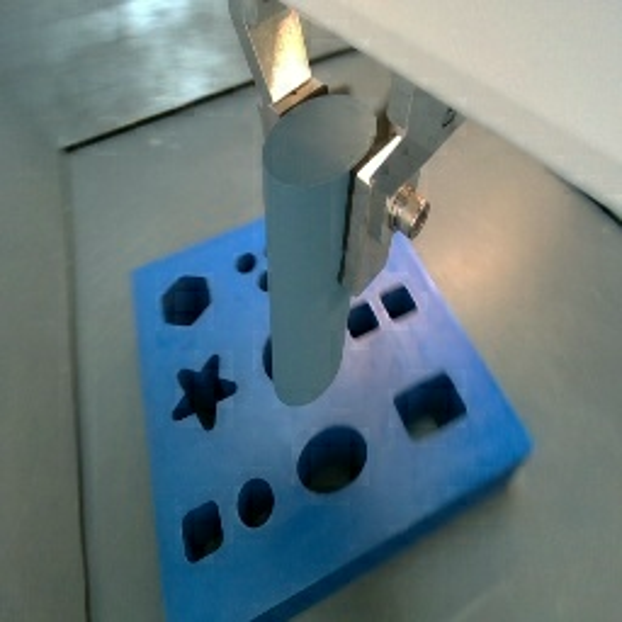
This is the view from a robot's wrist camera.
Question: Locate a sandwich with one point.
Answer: Can't see any sandwich

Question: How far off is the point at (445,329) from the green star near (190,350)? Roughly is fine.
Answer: Not in this picture

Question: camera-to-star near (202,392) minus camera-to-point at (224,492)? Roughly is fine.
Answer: Approximately 0.05 meters

